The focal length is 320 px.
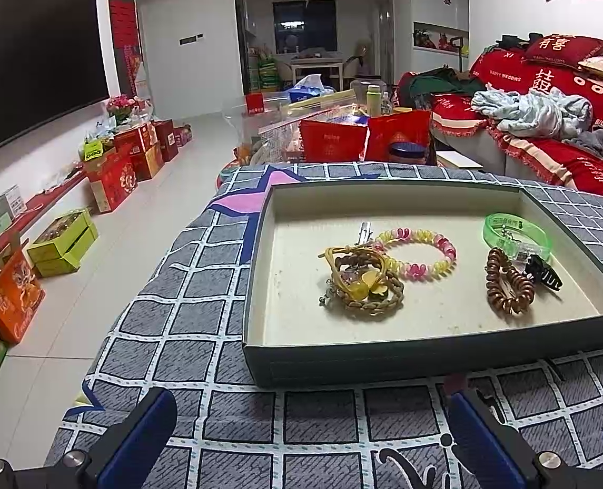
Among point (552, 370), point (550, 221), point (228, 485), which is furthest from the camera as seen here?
point (550, 221)

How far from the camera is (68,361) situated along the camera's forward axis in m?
0.87

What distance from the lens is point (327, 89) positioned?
1.07 m

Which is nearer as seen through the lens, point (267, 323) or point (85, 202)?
point (267, 323)

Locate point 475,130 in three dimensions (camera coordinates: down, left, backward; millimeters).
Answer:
(-690, -971, -1594)

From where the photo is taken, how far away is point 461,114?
177.4 centimetres

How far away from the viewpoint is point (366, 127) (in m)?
0.70

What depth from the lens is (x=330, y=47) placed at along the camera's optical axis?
4.97 metres

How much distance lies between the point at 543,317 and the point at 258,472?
22.5 centimetres

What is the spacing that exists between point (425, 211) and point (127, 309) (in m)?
0.30

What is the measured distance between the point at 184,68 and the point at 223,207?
15.473 ft

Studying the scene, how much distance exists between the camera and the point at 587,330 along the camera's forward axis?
0.15 m

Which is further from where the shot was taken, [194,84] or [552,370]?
[194,84]

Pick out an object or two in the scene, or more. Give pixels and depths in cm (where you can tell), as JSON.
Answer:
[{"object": "green translucent bangle", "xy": [519, 240]}, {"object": "wall television", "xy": [7, 74]}, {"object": "pink-and-yellow spiral band", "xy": [418, 253]}, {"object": "brown spiral hair tie", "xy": [508, 282]}, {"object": "shallow grey-green tray", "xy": [413, 363], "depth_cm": 15.8}]

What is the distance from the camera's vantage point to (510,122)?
1286 millimetres

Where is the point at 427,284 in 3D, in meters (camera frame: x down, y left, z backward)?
(0.028, -0.095, -0.231)

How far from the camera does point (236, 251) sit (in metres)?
0.29

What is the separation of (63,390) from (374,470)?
109.1 centimetres
